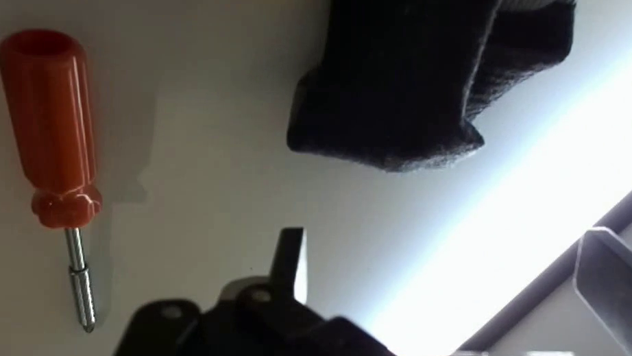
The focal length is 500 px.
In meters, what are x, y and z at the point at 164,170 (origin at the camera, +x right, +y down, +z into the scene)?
(-0.076, -0.004, 0.260)

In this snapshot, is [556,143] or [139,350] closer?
[139,350]

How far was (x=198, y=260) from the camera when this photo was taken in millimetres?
303

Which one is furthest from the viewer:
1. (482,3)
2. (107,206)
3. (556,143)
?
(556,143)

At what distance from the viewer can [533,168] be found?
1.080 feet

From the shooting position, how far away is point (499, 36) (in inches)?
9.56

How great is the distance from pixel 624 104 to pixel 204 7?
10.48 inches

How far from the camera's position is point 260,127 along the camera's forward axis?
0.850ft

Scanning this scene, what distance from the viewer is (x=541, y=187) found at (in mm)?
343

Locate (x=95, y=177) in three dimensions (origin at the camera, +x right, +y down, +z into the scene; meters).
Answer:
(-0.107, 0.000, 0.253)

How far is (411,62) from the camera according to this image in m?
0.210

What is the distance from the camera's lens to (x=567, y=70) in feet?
0.938

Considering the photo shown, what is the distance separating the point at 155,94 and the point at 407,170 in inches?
4.88

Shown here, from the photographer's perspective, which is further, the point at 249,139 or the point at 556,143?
the point at 556,143

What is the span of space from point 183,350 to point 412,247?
265 millimetres

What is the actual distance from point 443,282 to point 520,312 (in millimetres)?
60

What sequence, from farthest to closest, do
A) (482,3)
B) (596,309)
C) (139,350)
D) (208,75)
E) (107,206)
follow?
1. (107,206)
2. (208,75)
3. (482,3)
4. (596,309)
5. (139,350)

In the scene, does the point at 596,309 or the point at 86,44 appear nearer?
the point at 596,309

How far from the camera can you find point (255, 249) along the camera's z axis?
31.0 centimetres

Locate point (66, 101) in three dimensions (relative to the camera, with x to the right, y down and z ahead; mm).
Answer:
(-94, -29, 199)

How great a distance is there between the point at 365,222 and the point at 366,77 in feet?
0.414

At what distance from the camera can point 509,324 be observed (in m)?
0.366
